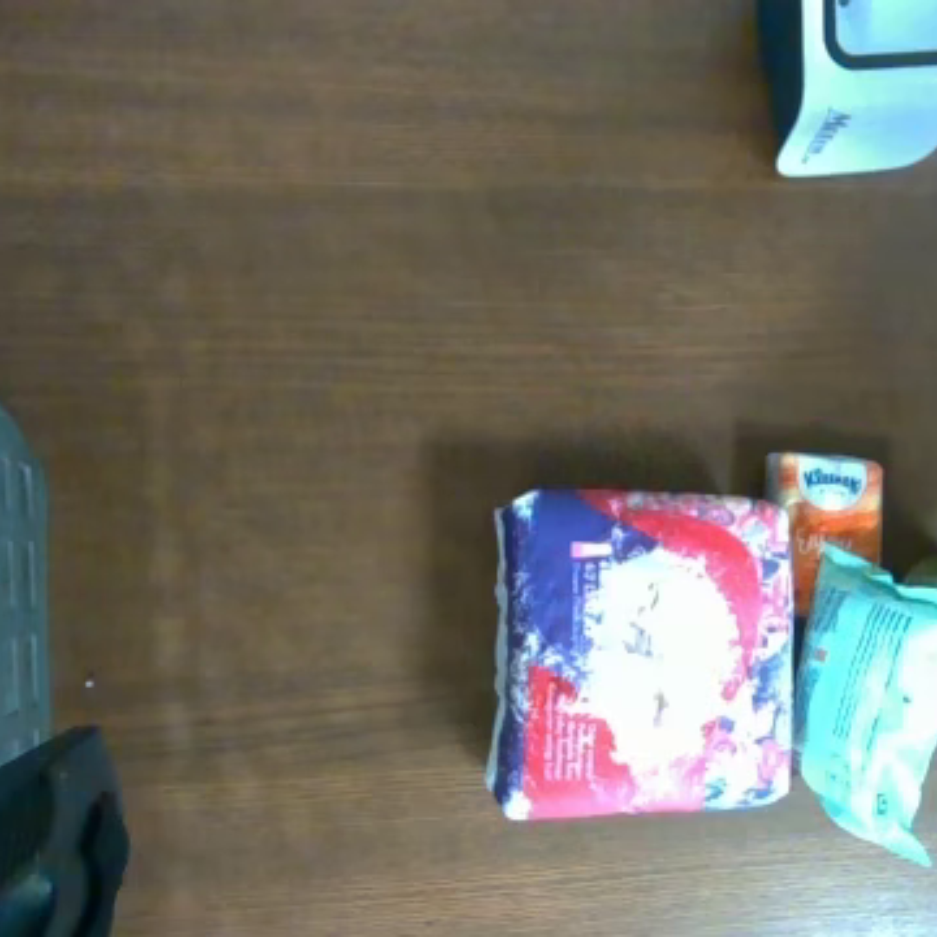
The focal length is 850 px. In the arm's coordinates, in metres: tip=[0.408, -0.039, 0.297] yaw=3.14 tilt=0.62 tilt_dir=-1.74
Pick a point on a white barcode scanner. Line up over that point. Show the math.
White barcode scanner: at (870, 61)
Where the gripper would land: (464, 641)
Gap right in the image ≈ 0.179 m
Gap up in the image ≈ 0.265 m
Image right, in the arm's axes = (cos(yaw), sin(yaw)) = (cos(3.14), sin(3.14)) = (-1.000, 0.002)
Image up, in the arm's axes = (-sin(yaw), cos(yaw)) = (-0.002, -1.000)
Move = gap right × image right + gap up × image up = 0.179 × (-1.000, 0.002) + 0.265 × (-0.002, -1.000) = (-0.180, -0.265) m
Target = tip + move = (0.408, -0.039) + (-0.180, -0.265) = (0.228, -0.304) m
Distance to move = √((-0.180)² + (-0.265)²) = 0.320 m
Already lined up (within 0.02 m)? 0.320 ≥ 0.02, so no
